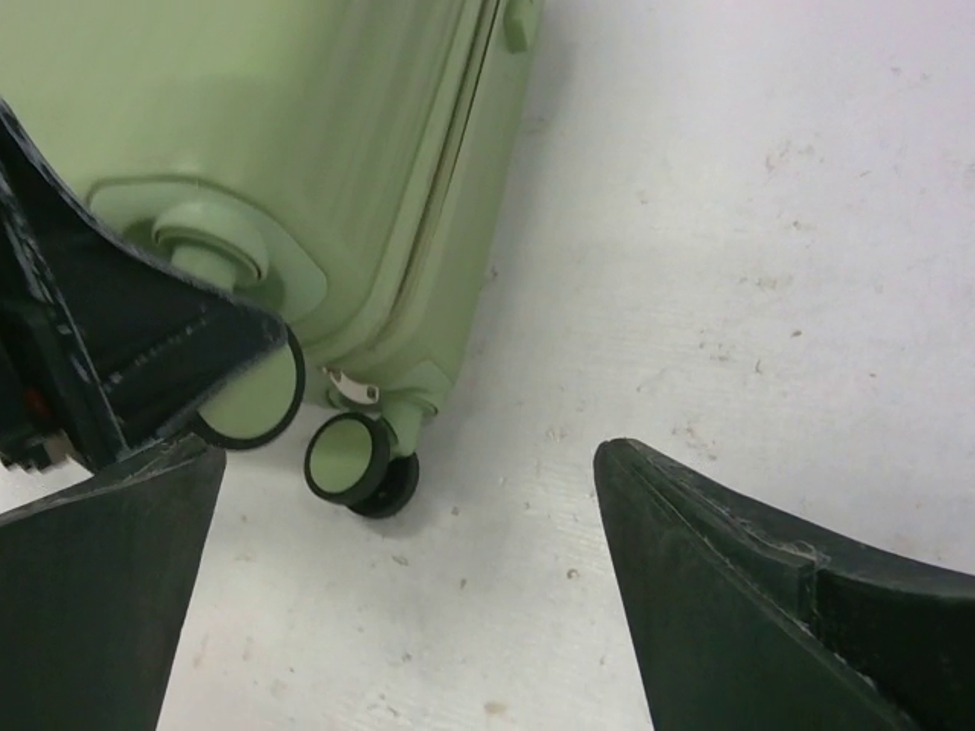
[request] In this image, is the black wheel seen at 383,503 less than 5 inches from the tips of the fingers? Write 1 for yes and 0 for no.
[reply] 0
